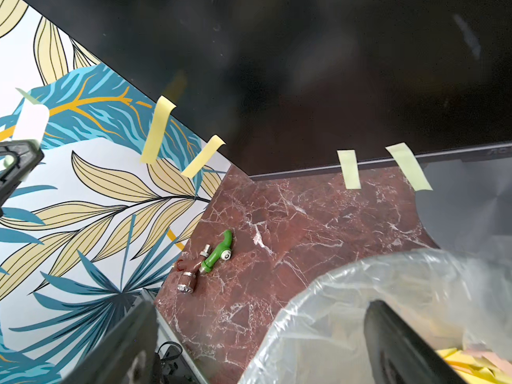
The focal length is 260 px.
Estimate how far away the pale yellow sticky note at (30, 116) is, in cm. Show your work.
Physical span ~ 2.2 cm
Edges: (19, 115), (48, 118)
Span in the image = sqrt((48 - 19)**2 + (118 - 115)**2) = 29 px
Distance from the camera = focal length * physical span / span in the image = 260 * 2.2 / 29 = 19.7 cm
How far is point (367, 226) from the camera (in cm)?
46.1
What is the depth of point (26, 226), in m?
0.542
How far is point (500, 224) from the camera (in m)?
0.347
